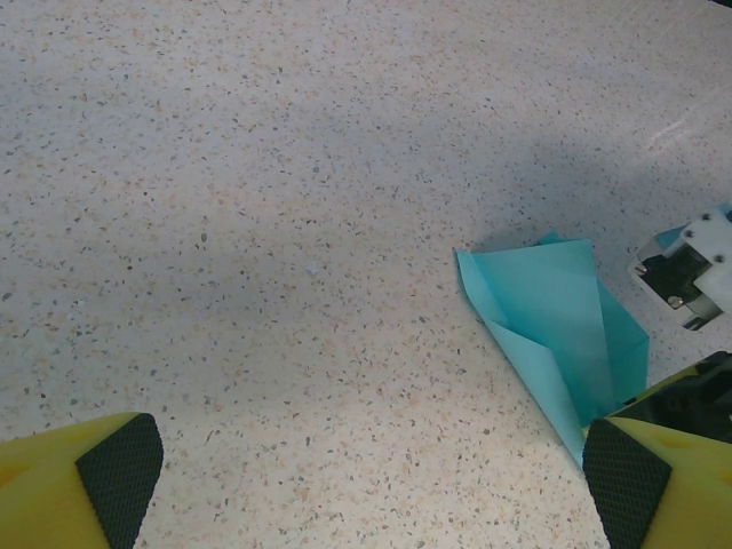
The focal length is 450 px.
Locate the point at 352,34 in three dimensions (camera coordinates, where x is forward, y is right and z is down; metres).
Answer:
(0.350, -0.010, -0.189)

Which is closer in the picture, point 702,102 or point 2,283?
point 2,283

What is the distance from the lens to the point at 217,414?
21.9 cm

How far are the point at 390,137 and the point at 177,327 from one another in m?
0.193

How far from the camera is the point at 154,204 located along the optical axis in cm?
25.0

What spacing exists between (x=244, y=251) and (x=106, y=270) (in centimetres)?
7.1

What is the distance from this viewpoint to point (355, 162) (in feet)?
0.991

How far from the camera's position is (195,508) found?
20.2 cm

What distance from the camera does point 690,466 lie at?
0.221ft

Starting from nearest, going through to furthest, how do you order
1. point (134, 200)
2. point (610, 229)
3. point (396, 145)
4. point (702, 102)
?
point (134, 200), point (396, 145), point (610, 229), point (702, 102)

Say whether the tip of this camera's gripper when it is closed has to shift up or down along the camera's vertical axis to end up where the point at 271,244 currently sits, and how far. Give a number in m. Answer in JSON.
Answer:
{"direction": "up", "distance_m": 0.052}

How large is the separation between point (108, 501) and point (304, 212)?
21.5cm

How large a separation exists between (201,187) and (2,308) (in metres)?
0.114

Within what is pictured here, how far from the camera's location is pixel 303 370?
24.0 centimetres

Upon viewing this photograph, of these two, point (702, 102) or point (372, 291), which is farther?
point (702, 102)

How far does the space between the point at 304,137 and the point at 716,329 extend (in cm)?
34.7

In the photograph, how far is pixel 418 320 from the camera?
0.271 meters

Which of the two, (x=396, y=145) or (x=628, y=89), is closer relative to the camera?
(x=396, y=145)

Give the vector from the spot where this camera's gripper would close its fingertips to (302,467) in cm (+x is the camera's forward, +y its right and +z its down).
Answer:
(12.8, -3.3, 6.2)

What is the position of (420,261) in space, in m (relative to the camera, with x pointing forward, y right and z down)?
(0.288, 0.035, -0.008)

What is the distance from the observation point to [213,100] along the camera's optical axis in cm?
28.8

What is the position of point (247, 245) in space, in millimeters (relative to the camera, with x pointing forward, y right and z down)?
(257, -68, -16)

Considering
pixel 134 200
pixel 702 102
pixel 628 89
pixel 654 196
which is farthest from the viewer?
pixel 702 102

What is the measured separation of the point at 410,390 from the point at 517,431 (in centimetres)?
7.1

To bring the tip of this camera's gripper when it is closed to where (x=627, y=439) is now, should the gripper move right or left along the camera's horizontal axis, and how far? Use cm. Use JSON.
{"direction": "right", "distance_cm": 4.5}

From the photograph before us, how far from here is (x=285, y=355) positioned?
0.240 m

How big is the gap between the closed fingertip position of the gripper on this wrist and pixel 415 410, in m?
0.164
